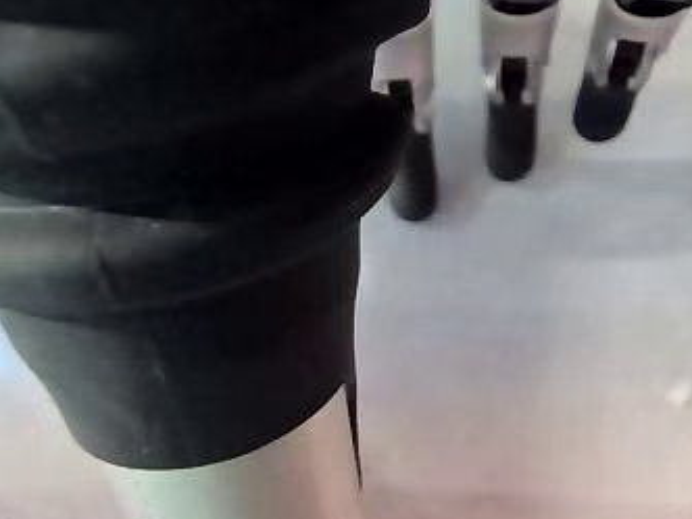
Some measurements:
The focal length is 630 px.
pixel (317,405)-pixel (165,44) closer to camera: Pixel (165,44)
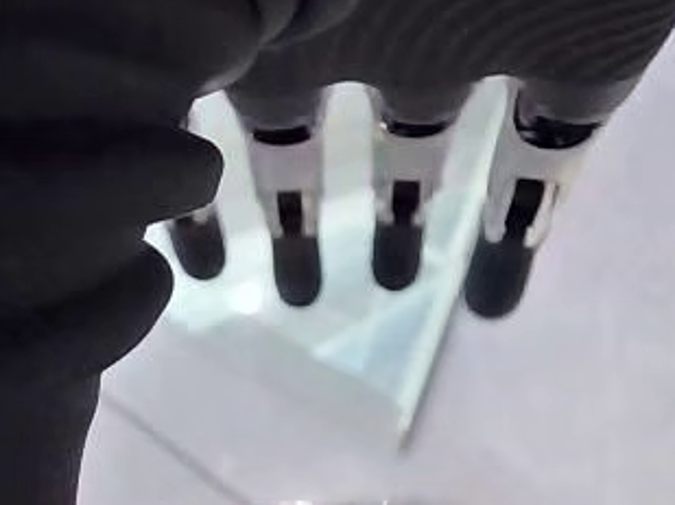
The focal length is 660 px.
pixel (95,224)-pixel (346,47) closer to camera: Pixel (95,224)
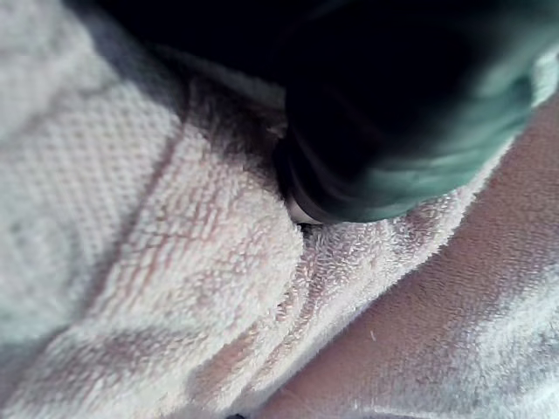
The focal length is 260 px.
the dark cover at pixel (392,105)-pixel (119,404) closer to camera: The dark cover at pixel (392,105)
